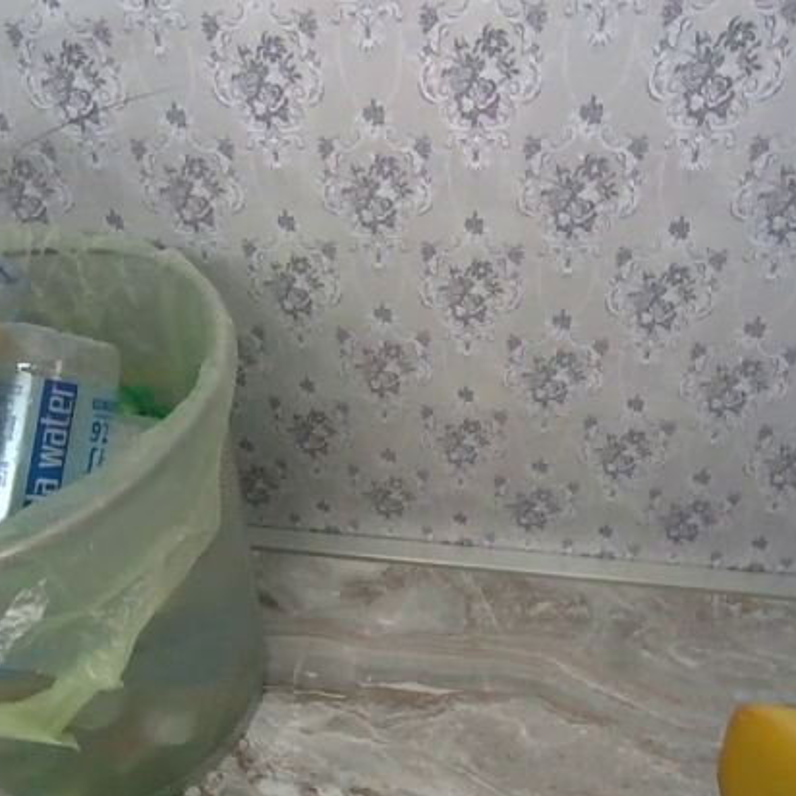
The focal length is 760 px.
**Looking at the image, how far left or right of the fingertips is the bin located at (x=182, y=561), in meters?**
Left 0.071 m.

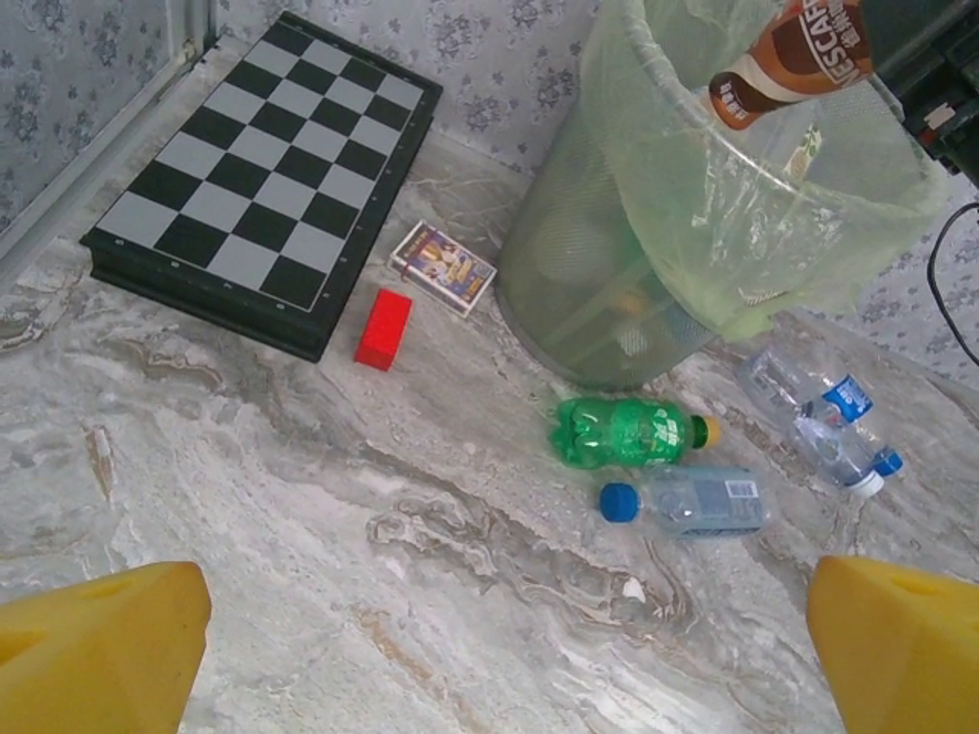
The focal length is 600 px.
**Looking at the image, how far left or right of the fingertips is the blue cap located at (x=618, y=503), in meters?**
Right 0.093 m.

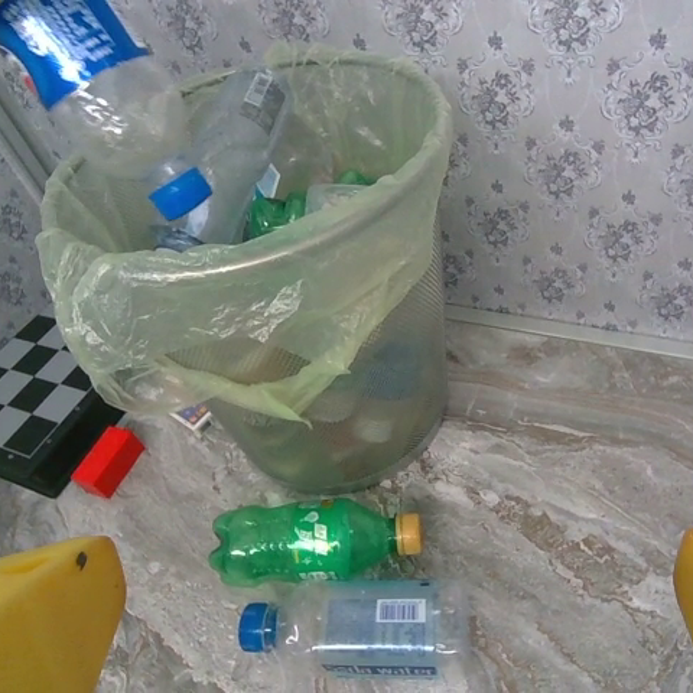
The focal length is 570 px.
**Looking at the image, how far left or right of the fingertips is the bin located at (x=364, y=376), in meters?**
Left 0.019 m.

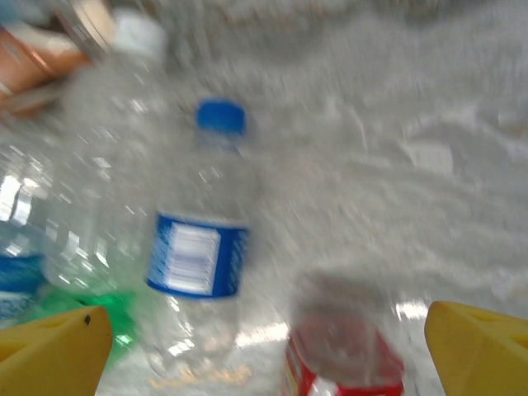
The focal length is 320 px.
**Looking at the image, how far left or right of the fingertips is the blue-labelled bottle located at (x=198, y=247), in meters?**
Left 0.036 m.

